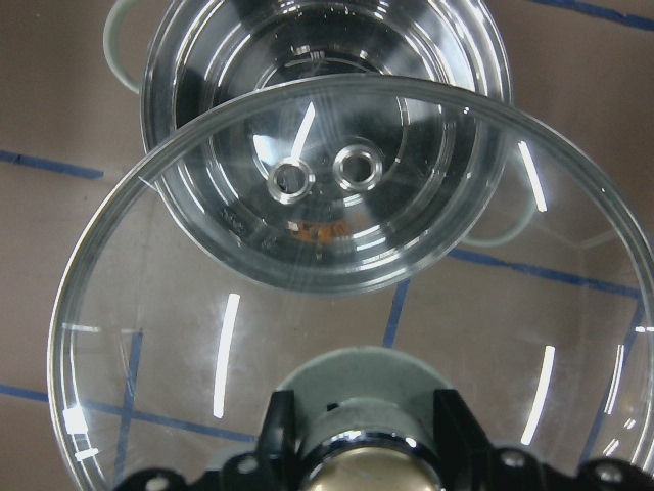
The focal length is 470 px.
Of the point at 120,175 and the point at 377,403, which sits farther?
the point at 120,175

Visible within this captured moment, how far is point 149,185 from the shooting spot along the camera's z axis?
0.20 m

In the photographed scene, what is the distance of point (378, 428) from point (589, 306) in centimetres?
41.5

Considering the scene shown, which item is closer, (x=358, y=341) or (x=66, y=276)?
(x=66, y=276)

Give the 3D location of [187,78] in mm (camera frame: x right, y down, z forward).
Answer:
(-101, -114, 327)

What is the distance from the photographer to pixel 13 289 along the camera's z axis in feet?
1.55

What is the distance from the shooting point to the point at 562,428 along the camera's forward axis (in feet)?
1.57

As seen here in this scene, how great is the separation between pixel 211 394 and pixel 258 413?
5.0 cm

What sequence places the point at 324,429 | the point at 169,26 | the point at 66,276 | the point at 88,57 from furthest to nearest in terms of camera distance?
the point at 88,57, the point at 169,26, the point at 66,276, the point at 324,429

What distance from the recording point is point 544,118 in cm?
43.7

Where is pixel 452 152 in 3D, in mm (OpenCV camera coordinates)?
(82, -62, 326)

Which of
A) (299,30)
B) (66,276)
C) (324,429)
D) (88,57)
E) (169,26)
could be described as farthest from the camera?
(88,57)

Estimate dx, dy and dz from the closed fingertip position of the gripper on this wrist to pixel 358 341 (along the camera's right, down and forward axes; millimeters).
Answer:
(14, 38, 308)

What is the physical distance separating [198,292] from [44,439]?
25.7cm

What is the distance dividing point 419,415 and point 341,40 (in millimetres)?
324

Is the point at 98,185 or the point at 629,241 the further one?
the point at 98,185

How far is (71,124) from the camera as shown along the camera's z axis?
1.453ft

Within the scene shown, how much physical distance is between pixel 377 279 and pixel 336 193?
7.1cm

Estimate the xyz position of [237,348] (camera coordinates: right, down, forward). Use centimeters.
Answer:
(-9.2, 10.2, 45.7)

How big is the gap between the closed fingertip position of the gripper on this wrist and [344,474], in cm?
3.5

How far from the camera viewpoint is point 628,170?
445mm

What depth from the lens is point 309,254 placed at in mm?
323

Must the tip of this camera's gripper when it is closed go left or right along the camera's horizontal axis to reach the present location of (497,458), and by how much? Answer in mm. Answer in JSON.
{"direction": "right", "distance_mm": 28}

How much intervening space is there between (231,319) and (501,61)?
0.32m

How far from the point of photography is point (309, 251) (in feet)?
1.06

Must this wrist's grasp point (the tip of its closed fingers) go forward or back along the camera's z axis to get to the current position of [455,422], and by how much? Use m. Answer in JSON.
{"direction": "back", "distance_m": 0.027}

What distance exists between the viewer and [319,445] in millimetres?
133
